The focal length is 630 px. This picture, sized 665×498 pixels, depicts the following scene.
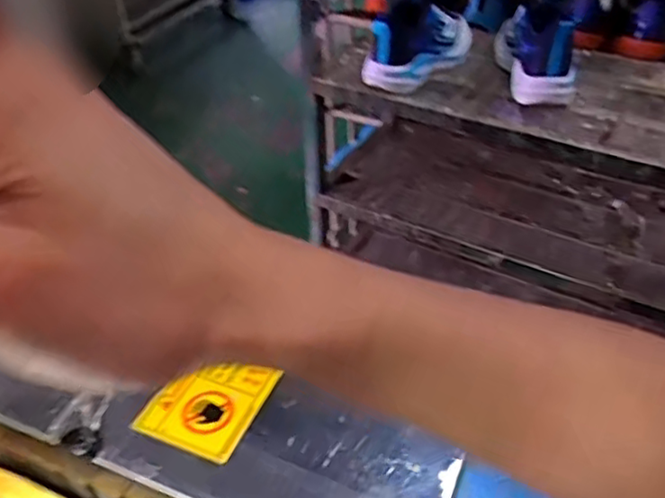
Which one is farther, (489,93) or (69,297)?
(489,93)

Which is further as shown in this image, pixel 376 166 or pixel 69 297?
pixel 376 166

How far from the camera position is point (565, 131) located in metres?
0.81

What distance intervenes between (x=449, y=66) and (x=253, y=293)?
0.85 metres

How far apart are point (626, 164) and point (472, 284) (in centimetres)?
42.8

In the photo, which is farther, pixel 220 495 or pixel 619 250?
pixel 619 250

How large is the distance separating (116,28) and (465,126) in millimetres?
2169

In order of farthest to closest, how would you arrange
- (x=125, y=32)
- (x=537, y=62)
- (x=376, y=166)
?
(x=125, y=32) → (x=376, y=166) → (x=537, y=62)

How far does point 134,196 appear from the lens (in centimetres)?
14.3

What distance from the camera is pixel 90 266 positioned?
130 millimetres

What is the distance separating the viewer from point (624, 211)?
38.90 inches

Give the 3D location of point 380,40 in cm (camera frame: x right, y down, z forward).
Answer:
(6.6, -28.6, 86.9)

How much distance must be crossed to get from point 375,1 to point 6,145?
3.940 ft

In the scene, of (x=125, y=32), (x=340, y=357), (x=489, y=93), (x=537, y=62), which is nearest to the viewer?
(x=340, y=357)

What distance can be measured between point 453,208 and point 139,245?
0.92m

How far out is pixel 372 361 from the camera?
182mm

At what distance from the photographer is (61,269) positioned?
12.6 cm

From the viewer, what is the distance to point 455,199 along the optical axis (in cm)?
104.8

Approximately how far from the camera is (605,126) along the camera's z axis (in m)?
0.82

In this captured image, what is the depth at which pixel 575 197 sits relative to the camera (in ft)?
3.40

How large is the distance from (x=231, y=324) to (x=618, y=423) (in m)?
0.14

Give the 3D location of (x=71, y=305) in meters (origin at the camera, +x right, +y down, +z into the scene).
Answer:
(-0.053, 0.011, 0.128)

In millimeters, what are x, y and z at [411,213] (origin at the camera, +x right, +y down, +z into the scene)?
(127, -57, 1010)
